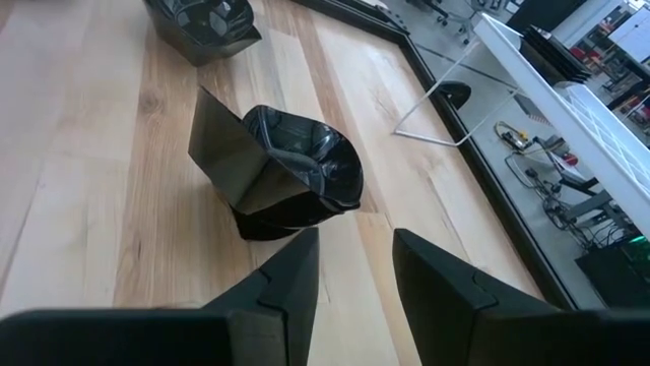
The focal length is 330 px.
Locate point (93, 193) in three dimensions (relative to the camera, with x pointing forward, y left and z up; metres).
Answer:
(0.199, 0.142, -0.006)

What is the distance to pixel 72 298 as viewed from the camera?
0.541 feet

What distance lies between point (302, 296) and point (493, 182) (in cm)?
42.7

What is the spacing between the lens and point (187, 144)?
0.254m

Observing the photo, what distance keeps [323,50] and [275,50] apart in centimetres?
8.8

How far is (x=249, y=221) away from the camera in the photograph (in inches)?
7.50

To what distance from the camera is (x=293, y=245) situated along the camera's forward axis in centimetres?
9.0

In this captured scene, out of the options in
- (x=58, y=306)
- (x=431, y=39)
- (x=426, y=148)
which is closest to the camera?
(x=58, y=306)

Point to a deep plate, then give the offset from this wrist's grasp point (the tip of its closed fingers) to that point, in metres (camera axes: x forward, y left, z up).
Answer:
(279,174), offset (0.053, 0.033, 0.023)

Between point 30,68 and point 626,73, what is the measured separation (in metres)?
4.939

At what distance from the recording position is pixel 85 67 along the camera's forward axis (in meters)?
0.250

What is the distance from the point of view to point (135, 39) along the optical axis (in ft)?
0.967

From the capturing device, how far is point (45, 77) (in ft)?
0.751

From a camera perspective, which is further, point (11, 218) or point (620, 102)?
point (620, 102)

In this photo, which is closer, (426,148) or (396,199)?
(396,199)

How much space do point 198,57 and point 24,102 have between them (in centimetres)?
13.6

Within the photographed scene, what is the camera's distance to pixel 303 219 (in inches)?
7.80

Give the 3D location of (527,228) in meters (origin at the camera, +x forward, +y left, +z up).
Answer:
(0.395, -0.244, -0.053)
